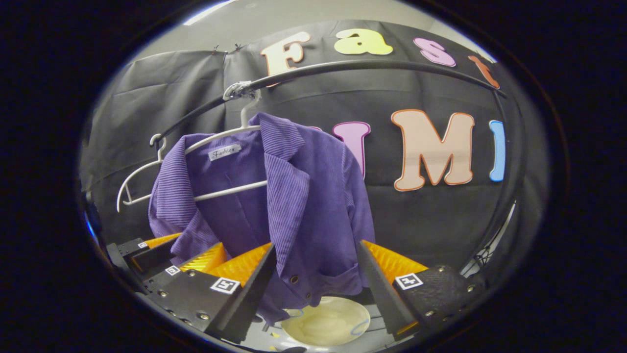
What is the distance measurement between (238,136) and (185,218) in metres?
0.165

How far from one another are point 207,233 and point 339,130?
0.490 meters

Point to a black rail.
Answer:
[368,64]

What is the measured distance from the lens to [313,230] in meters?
0.287

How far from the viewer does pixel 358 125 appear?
1.550ft

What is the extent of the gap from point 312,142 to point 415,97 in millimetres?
440

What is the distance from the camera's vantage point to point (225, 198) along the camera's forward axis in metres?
0.224

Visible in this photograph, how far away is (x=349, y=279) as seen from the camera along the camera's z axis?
1.083 ft

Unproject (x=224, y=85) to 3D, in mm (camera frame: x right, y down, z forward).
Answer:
(-484, -578, 578)

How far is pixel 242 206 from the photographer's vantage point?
0.243 m

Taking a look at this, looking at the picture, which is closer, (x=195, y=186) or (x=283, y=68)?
(x=195, y=186)

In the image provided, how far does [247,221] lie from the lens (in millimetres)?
250

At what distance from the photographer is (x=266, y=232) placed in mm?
268

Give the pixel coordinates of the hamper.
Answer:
[328,321]

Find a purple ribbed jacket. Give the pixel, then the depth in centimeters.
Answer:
(304, 196), 21.5 centimeters

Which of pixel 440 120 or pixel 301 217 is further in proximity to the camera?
pixel 440 120

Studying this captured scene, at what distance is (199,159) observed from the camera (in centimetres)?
19.3

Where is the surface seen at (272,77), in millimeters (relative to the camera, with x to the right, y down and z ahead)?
(-63, -172, 176)

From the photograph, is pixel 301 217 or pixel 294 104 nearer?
pixel 301 217

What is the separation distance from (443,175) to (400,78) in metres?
0.417

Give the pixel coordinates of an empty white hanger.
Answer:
(135, 183)
